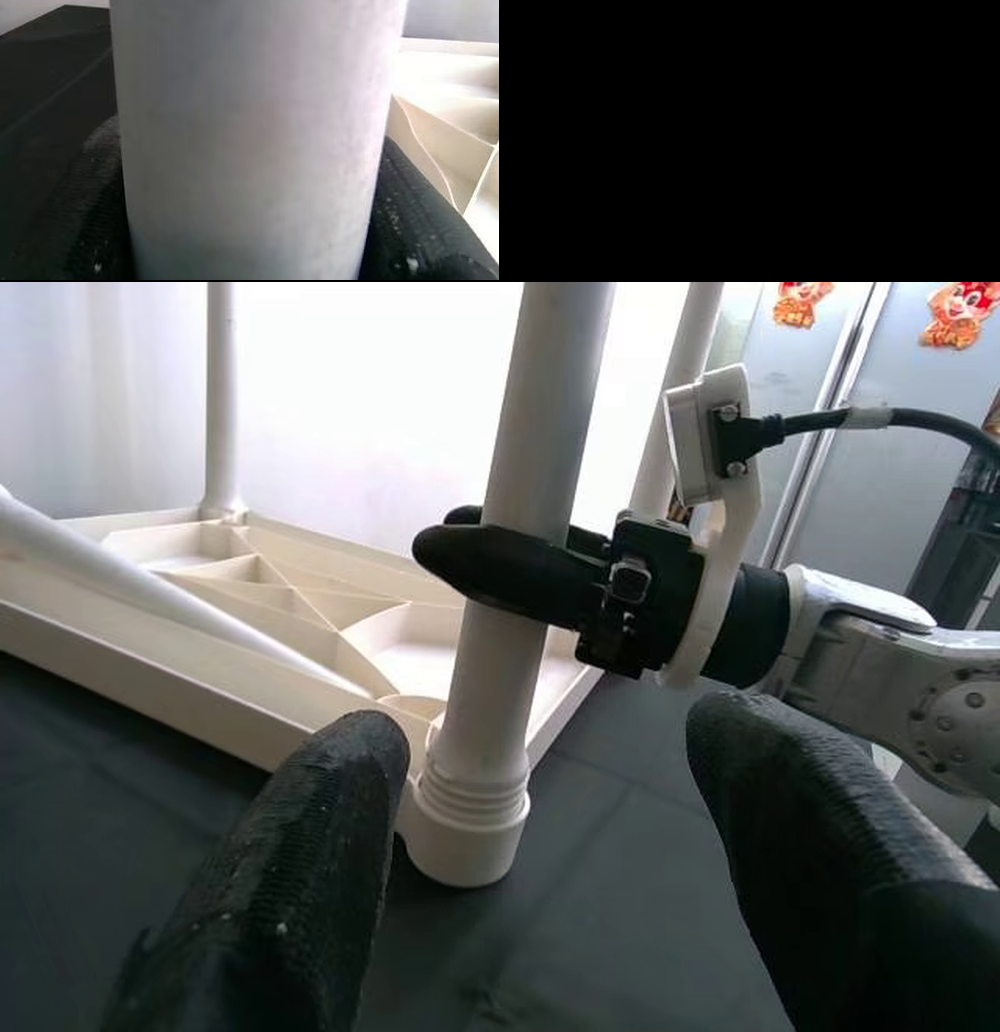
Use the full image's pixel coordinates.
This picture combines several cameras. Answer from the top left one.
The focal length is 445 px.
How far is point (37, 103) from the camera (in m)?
0.502
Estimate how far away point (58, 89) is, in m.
0.537
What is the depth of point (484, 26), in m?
0.610
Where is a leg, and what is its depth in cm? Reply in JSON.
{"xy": [255, 71], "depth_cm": 5.0}
